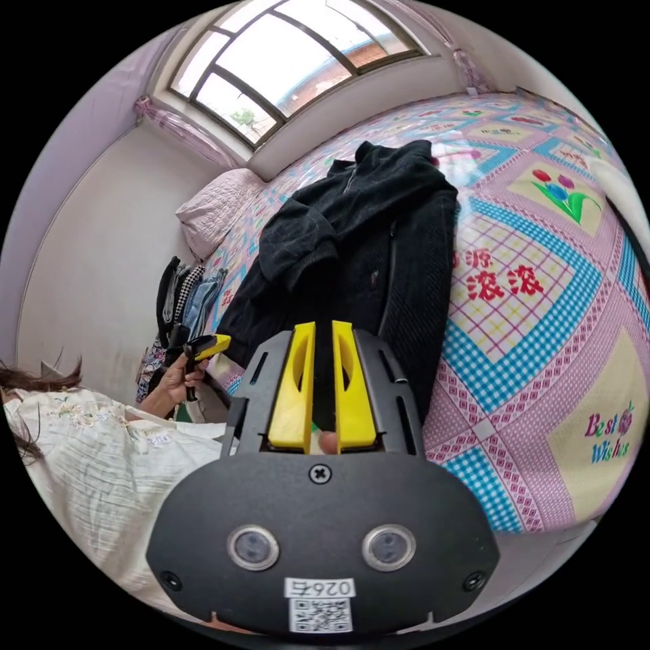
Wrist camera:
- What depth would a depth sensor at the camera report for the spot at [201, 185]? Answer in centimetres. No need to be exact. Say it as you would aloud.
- one hundred seventy-five centimetres
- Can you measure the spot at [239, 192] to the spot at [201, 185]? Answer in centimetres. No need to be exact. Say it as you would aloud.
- seventy centimetres
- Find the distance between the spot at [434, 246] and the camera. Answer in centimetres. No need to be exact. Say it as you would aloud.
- twenty-two centimetres
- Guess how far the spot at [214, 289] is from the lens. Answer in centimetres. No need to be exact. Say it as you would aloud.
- eighty-nine centimetres
